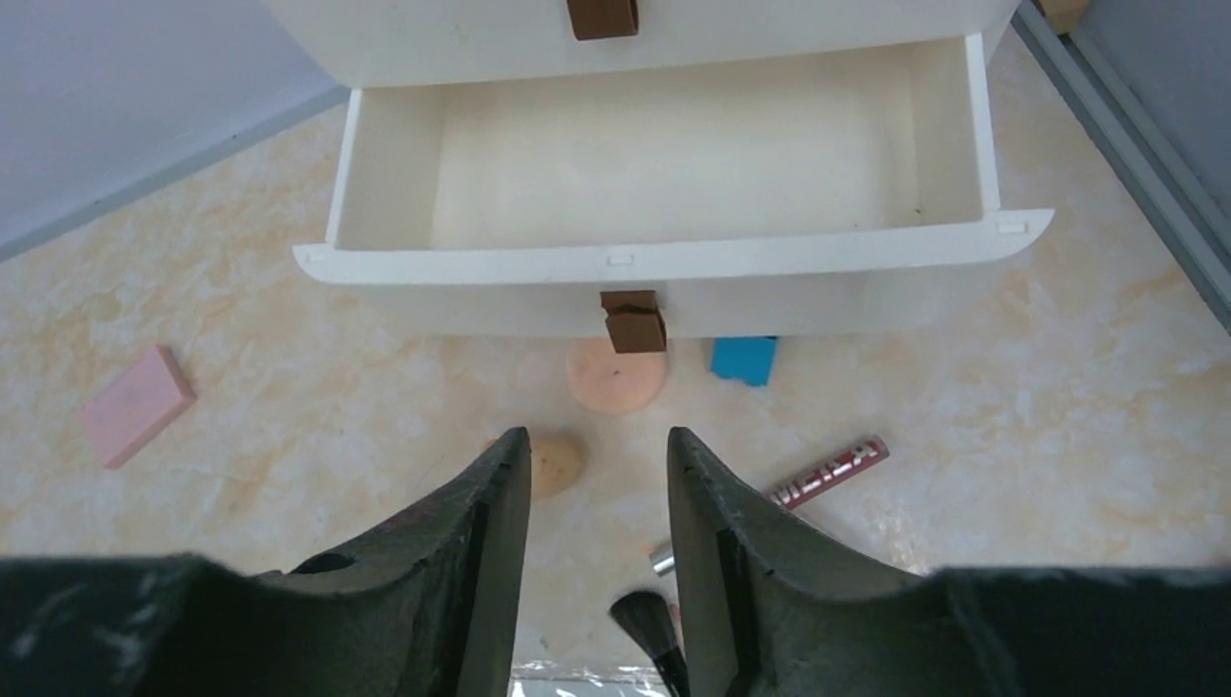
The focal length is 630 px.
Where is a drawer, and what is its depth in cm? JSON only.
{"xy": [749, 188], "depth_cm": 28.0}
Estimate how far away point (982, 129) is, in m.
0.20
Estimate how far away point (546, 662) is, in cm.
33.2
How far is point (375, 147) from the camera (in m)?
0.27
